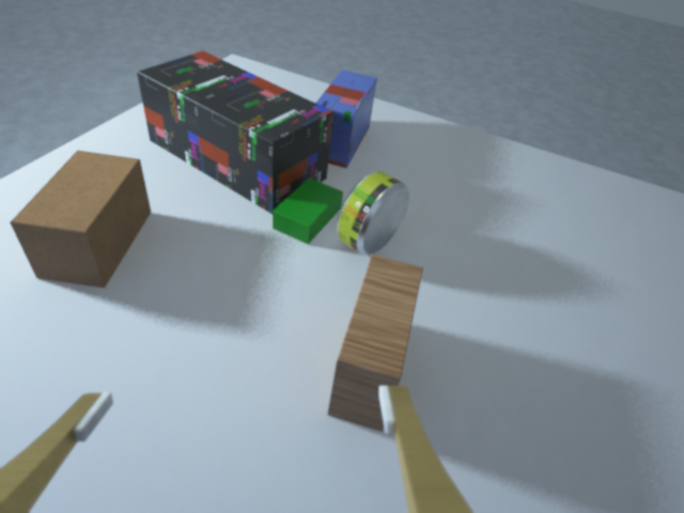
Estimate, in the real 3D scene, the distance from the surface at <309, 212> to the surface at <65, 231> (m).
about 0.230 metres
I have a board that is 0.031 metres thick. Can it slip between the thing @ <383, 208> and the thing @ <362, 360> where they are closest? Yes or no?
yes
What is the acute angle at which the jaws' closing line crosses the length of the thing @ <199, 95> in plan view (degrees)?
about 38°
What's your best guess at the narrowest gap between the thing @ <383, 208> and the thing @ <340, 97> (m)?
about 0.108 metres
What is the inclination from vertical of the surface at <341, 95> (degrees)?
about 90°
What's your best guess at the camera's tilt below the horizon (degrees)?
about 44°
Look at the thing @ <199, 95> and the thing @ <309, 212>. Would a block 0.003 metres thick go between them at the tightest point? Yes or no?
yes
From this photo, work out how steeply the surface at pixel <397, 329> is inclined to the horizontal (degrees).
about 0°
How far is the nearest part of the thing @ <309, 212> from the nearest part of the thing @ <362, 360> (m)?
about 0.103 metres
